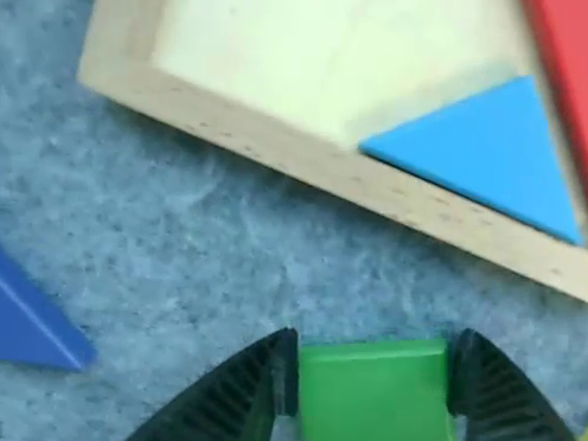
Operator: What's the camera's distance to the surface at (45, 7)? Use cm.
Robot: approx. 12 centimetres
Operator: Distance of the surface at (304, 135) from the lens? Use cm.
Robot: approx. 11 centimetres
Operator: Let me know the depth of the green square at (374, 416). Use cm.
Robot: approx. 11 centimetres
Operator: Can you tell how far the light blue triangle at (480, 152) is from the camera? Use cm.
Robot: approx. 10 centimetres
